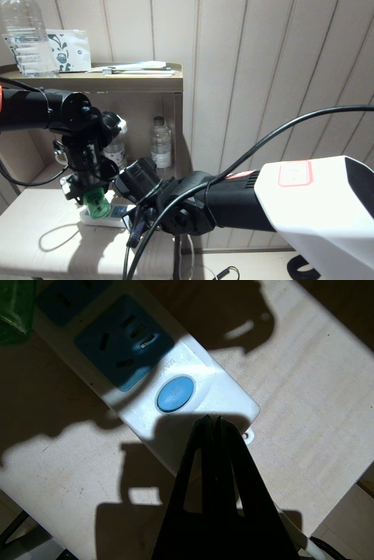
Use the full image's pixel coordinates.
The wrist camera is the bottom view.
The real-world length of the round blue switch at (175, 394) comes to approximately 0.022 m.
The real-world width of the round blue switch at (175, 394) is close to 0.014 m.
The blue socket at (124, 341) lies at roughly 0.144 m from the camera.
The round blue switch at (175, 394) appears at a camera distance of 0.138 m.
